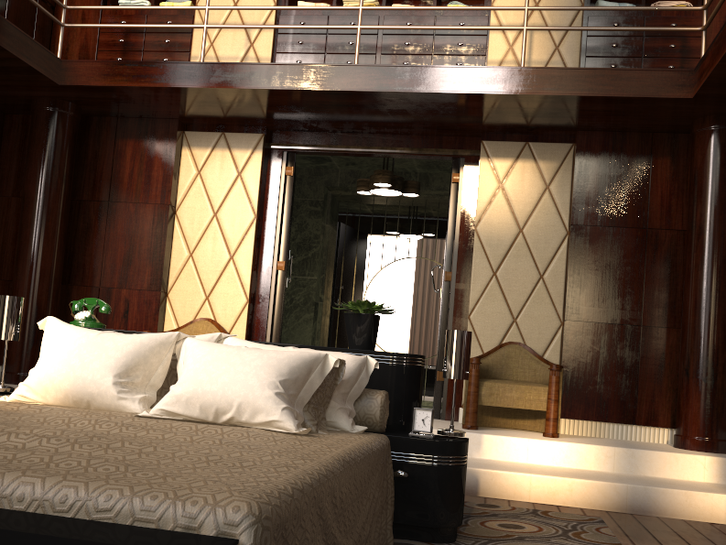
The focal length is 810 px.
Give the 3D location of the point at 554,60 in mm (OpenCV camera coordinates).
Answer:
(1255, -1387, 5429)

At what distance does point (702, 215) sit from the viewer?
4.74 m

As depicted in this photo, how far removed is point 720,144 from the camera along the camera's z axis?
187 inches

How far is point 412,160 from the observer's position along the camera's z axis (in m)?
6.73

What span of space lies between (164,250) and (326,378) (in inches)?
126

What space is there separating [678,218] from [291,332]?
3.39m

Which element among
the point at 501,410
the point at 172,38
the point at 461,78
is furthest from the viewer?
the point at 172,38

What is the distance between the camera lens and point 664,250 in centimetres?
509

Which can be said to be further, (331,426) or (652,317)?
(652,317)

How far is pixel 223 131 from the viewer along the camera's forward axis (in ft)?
19.0

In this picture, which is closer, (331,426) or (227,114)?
(331,426)

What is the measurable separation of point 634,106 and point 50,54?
3.53 metres

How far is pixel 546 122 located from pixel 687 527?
2581 mm

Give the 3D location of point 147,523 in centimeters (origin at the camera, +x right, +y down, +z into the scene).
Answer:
(-34, 39, 125)

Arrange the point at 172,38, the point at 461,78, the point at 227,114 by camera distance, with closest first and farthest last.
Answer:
the point at 461,78, the point at 227,114, the point at 172,38

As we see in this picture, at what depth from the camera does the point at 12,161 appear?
19.3 ft

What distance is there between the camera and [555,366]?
4.70 meters

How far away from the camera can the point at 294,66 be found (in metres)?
4.92

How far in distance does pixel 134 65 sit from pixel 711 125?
348 centimetres

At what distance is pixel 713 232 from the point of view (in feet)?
15.4

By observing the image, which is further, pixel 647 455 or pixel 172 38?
pixel 172 38

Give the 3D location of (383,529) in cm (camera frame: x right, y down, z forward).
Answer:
(6, 82, 257)

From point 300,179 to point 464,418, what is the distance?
3226 millimetres
